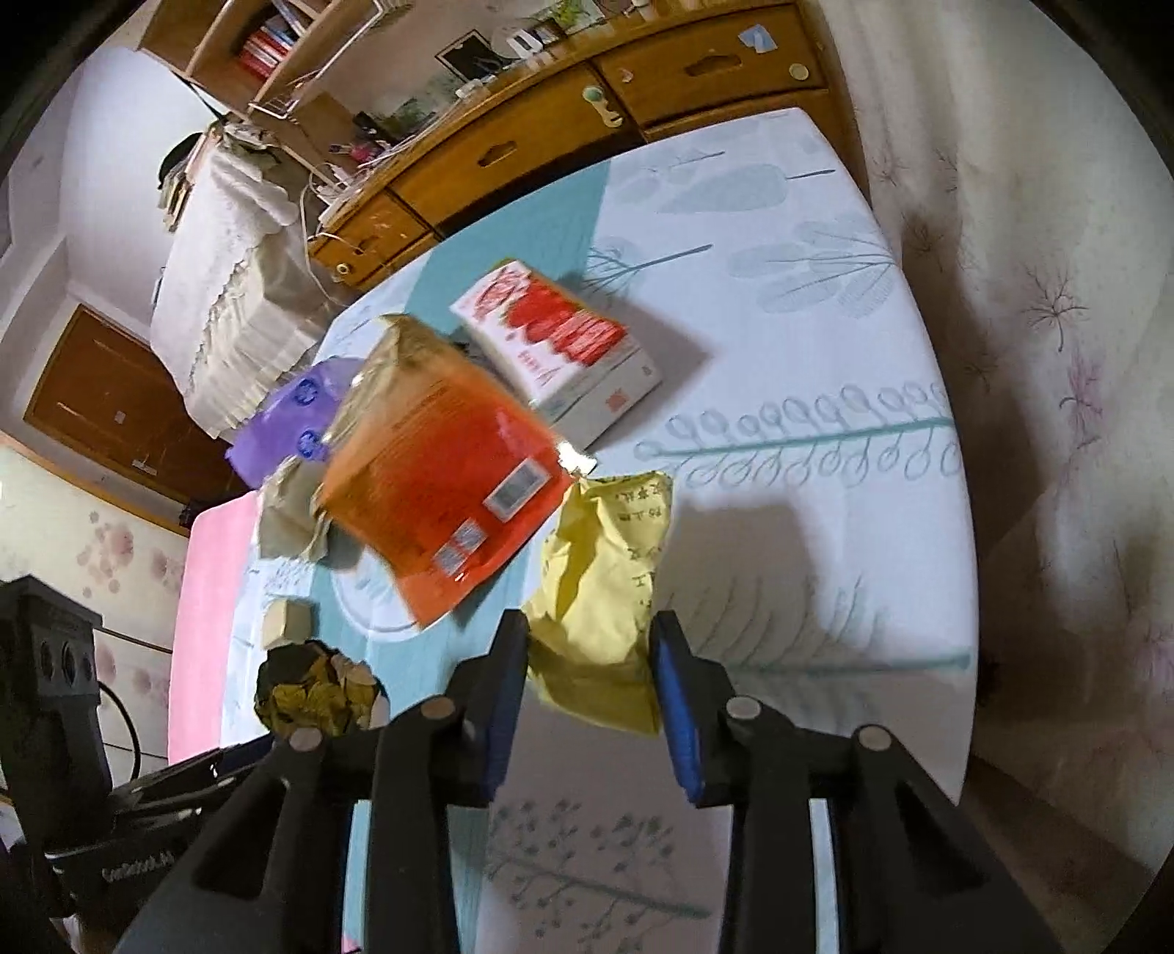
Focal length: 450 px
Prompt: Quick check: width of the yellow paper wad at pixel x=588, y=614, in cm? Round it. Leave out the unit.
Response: 3

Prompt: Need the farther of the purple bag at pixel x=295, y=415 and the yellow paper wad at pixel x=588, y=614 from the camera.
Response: purple bag

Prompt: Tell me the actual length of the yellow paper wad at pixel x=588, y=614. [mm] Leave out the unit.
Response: 67

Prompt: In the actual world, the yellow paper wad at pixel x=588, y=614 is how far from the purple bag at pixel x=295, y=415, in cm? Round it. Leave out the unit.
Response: 34

